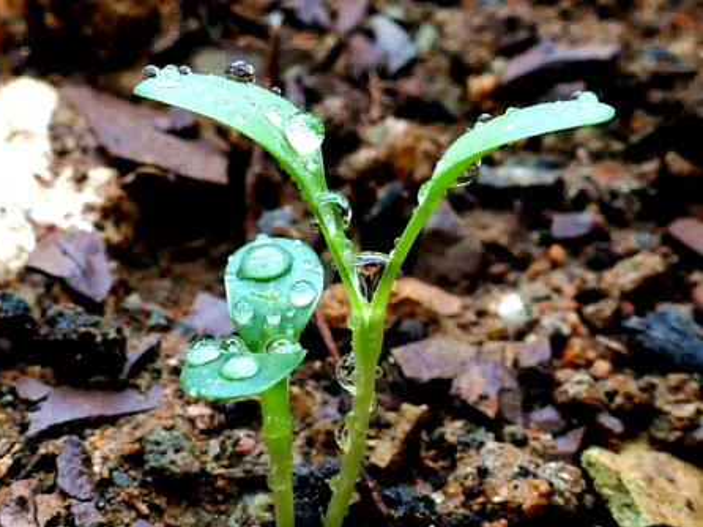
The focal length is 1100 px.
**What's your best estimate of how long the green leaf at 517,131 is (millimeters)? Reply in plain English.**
In the real world, the longest dimension of the green leaf at 517,131 is about 11 mm.

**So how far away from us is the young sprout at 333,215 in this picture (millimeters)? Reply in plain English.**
The young sprout at 333,215 is at a depth of 69 mm.

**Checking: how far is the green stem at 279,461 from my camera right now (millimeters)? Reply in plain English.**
The green stem at 279,461 is at a depth of 70 mm.

